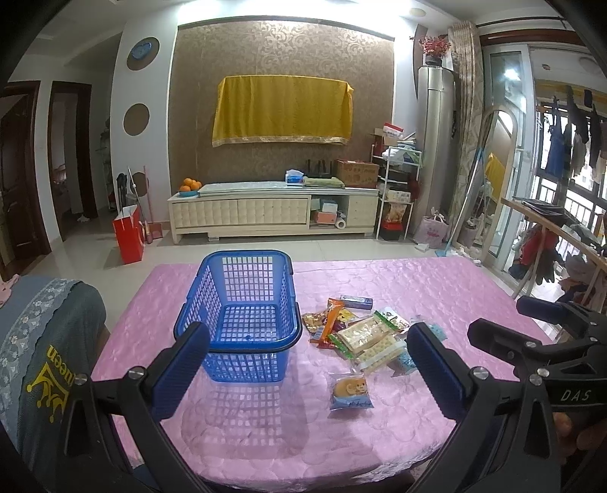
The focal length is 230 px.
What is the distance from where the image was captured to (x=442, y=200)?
1.889 metres

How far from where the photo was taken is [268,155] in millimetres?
1861

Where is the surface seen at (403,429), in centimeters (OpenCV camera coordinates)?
(14.7, 27.0, 26.1)

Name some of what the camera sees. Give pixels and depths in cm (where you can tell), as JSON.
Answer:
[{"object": "red bag", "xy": [128, 236], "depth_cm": 129.9}, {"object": "wooden rail", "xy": [550, 227]}, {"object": "cartoon biscuit", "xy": [349, 390], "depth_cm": 31.3}, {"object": "low white cabinet", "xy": [272, 215], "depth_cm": 176.1}, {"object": "pink tablecloth", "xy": [417, 280], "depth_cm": 64.6}, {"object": "empty blue mesh basket", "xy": [242, 314]}]

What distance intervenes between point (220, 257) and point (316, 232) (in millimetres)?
1447

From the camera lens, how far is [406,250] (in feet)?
6.000

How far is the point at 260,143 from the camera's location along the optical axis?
179.4 cm

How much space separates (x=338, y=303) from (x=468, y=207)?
82.42 inches

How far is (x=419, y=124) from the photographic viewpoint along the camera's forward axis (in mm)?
1679

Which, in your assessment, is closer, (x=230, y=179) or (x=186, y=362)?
(x=186, y=362)

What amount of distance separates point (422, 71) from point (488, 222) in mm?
1855

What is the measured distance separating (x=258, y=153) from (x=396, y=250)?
1422mm

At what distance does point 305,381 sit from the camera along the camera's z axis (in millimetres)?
348

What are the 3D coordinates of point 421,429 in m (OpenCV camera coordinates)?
(0.179, 0.276, 0.256)

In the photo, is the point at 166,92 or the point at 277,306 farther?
the point at 166,92

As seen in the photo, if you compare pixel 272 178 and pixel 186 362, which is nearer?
pixel 186 362

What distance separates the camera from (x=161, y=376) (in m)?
0.063

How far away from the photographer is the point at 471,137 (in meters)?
1.482
